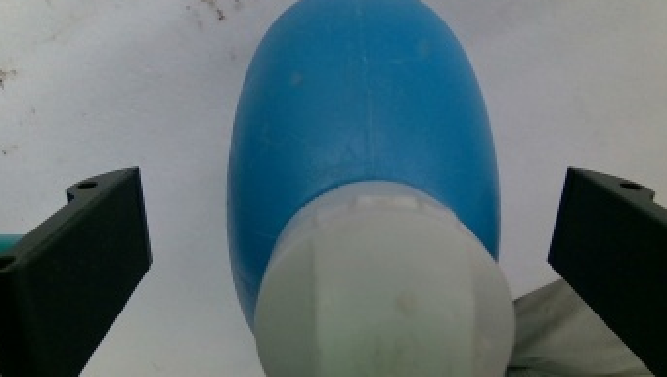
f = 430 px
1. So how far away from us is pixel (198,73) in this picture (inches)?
That's 8.9 in.
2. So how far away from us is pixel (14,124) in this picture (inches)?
That's 9.1 in.
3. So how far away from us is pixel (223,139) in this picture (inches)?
That's 9.3 in.
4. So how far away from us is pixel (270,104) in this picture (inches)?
That's 2.8 in.
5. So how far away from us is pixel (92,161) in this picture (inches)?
That's 9.4 in.
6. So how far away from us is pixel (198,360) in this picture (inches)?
That's 10.7 in.
